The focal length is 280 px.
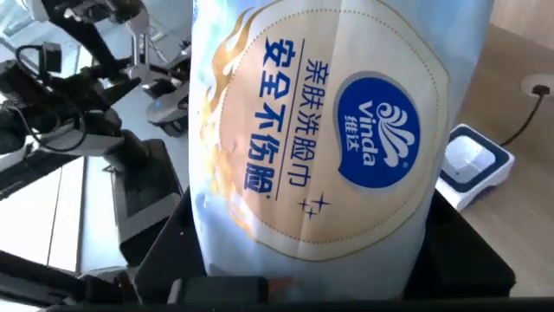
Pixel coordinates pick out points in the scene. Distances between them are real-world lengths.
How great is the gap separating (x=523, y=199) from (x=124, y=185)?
913 mm

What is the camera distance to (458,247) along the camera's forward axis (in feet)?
0.247

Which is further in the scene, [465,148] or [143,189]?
[143,189]

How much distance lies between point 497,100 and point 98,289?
0.818 m

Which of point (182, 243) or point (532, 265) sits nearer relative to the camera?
point (182, 243)

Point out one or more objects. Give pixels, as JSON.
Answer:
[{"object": "pack", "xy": [312, 130]}]

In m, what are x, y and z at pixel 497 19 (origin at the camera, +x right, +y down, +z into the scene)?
(0.459, -0.283, 0.589)

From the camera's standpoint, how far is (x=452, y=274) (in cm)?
6.8

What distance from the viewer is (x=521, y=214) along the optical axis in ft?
1.370

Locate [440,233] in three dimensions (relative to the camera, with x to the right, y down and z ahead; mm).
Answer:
(46, 22, 79)

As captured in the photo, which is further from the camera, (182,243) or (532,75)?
(532,75)

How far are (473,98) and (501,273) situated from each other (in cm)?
60.0

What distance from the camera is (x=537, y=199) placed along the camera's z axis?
42.0 centimetres

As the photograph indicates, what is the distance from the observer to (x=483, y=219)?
1.411 ft

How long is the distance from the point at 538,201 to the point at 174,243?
1.771ft

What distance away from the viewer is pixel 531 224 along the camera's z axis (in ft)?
1.335

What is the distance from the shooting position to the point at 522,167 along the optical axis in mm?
450

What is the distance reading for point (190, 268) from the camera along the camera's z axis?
0.072 meters
